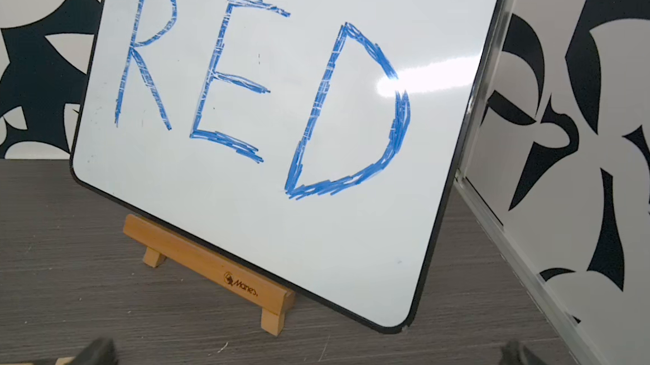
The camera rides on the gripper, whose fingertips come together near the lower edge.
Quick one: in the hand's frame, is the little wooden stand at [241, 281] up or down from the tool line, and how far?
Move 165 millimeters down.
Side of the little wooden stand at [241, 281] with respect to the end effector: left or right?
Looks like left.
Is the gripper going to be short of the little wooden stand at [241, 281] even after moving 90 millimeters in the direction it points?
Yes
